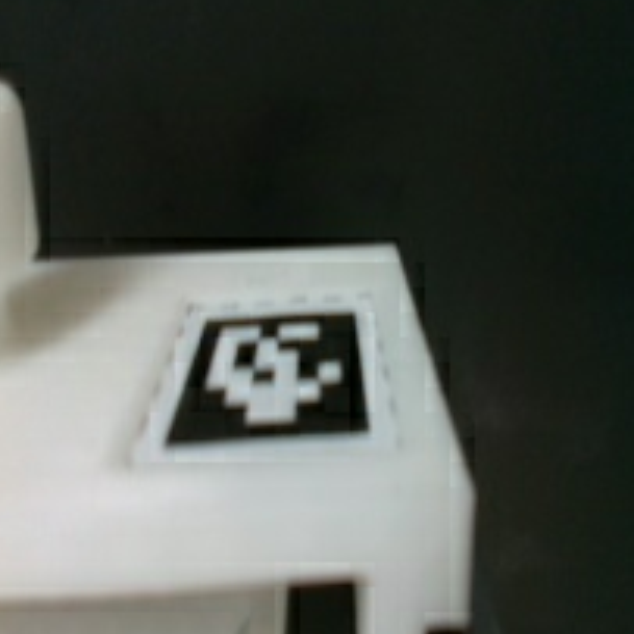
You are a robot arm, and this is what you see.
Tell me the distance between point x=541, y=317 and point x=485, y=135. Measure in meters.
0.034 m.
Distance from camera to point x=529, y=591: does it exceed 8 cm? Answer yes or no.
Yes.
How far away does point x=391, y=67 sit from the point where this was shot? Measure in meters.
0.123 m.
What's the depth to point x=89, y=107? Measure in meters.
0.125 m.
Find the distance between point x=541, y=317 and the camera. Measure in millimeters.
136 mm.
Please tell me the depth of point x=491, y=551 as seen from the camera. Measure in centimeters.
15.1 cm.
